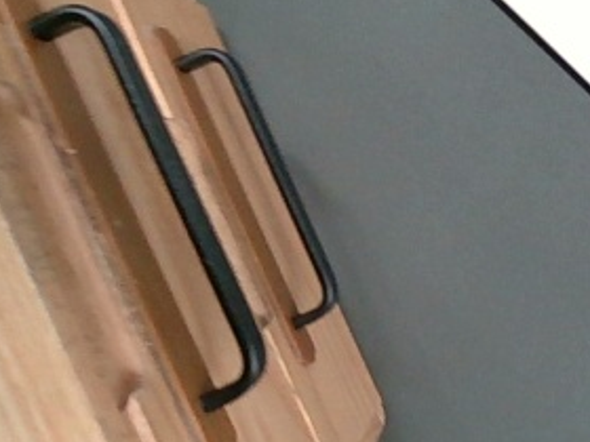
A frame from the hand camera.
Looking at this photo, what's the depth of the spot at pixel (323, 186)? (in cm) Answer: 59.7 cm.
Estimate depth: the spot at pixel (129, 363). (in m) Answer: 0.306 m.
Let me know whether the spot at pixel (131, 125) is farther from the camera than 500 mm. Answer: No.
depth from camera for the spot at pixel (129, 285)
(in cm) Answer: 32.0 cm.
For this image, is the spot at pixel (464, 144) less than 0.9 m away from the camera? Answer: Yes.
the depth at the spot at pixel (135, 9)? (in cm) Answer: 46.0 cm.
